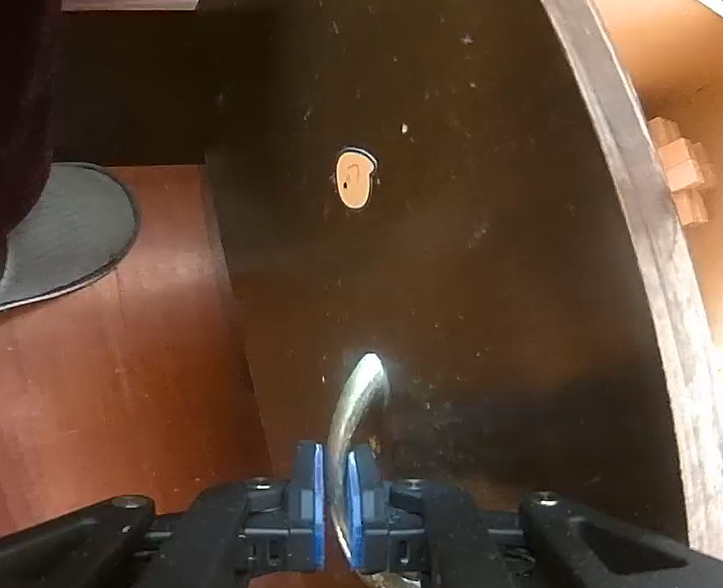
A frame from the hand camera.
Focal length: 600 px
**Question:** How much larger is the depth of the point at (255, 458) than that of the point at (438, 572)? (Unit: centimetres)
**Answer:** 44.2

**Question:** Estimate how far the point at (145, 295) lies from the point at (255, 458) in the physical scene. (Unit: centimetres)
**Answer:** 17.3

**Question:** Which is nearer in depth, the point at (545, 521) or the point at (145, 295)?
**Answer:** point at (545, 521)

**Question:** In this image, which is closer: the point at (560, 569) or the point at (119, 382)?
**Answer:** point at (560, 569)

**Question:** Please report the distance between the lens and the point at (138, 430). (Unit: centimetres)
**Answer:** 46.5

